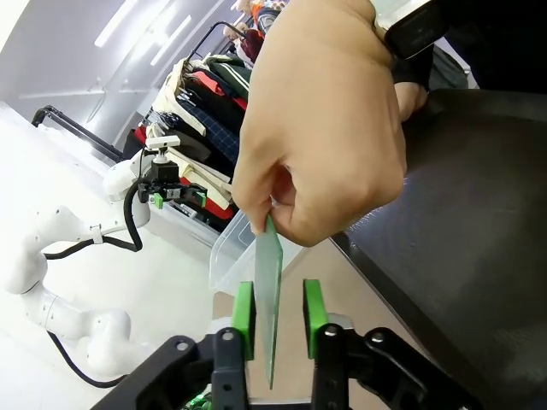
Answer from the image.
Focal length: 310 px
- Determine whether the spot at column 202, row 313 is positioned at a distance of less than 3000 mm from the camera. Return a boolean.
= true
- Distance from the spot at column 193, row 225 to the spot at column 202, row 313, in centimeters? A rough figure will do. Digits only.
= 62
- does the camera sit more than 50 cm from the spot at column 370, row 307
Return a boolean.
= false
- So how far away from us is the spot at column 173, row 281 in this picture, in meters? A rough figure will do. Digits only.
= 1.84
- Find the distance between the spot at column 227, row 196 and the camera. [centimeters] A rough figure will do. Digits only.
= 188
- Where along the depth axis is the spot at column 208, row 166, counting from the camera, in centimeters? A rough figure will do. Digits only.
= 180
